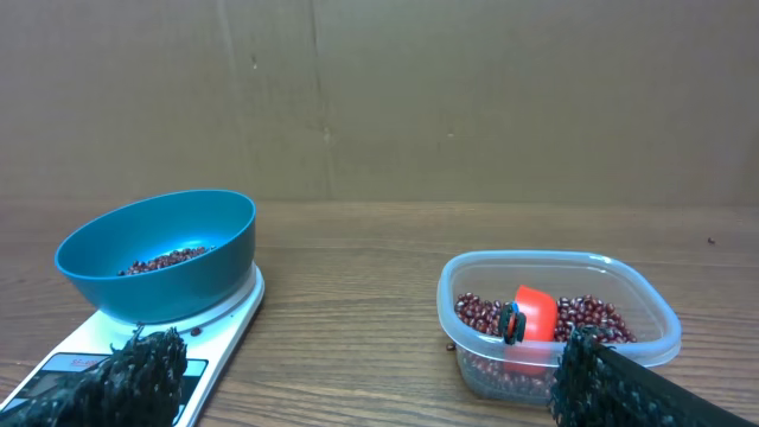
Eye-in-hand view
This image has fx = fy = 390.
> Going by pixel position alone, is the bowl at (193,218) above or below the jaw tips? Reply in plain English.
The bowl at (193,218) appears above the jaw tips in the frame.
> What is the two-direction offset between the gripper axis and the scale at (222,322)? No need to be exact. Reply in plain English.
Aligning the claw with the scale at (222,322) in the gripper's frame takes 6 inches left and 7 inches down.
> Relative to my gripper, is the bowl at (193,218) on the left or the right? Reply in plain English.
Relative to the gripper, the bowl at (193,218) is on the left.
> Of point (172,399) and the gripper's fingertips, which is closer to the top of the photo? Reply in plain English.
The gripper's fingertips are closer to the top edge than point (172,399).
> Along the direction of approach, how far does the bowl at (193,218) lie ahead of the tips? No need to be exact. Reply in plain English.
Ignoring sideways offset, the bowl at (193,218) is ahead of the fingertips along the approach axis by 12 inches.
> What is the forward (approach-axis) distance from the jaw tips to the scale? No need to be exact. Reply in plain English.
In the gripper's forward direction, the gap from the tips to the scale measures 8 inches.
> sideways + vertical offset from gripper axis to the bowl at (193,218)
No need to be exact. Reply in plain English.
The alignment correction needed for the bowl at (193,218) in the end effector's frame is 8 inches left and 5 inches down.
